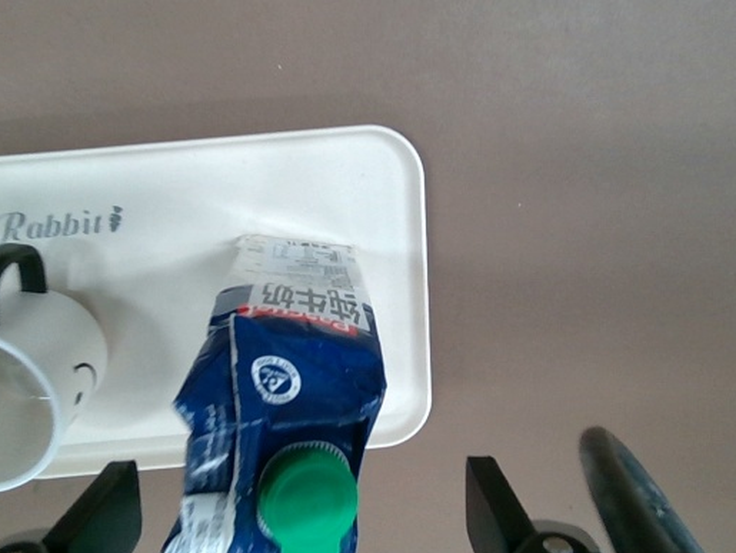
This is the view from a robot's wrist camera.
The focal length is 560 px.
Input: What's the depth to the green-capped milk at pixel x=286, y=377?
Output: The depth is 19cm.
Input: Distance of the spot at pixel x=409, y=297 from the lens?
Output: 37cm, roughly.
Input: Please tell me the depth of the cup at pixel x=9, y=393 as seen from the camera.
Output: Looks like 34cm.
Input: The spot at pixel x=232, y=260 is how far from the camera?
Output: Around 35cm.
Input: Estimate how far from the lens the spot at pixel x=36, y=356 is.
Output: 28cm or so.
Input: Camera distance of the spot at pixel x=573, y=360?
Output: The camera is 40cm from the spot at pixel x=573, y=360.
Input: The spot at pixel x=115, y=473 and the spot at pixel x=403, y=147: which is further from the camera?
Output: The farther one is the spot at pixel x=403, y=147.
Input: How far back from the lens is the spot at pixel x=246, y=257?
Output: I'd say 31cm.
